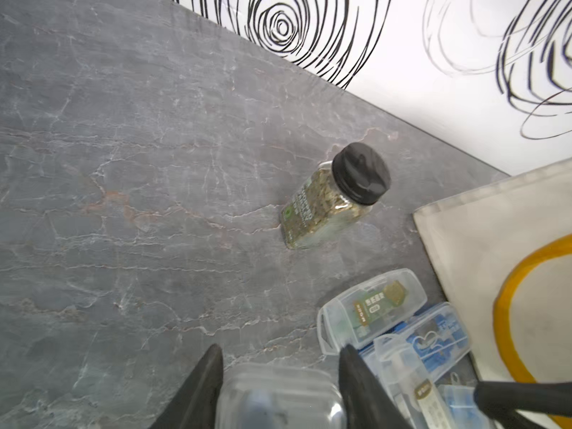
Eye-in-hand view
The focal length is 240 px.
The point at (270, 350) sits nineteen centimetres from the camera.
A string stretched from the point at (172, 260) to the point at (107, 68) would measure twenty centimetres.
The photo places the point at (380, 133) at a depth of forty centimetres.
Looking through the camera, the point at (223, 311) is about nineteen centimetres away.
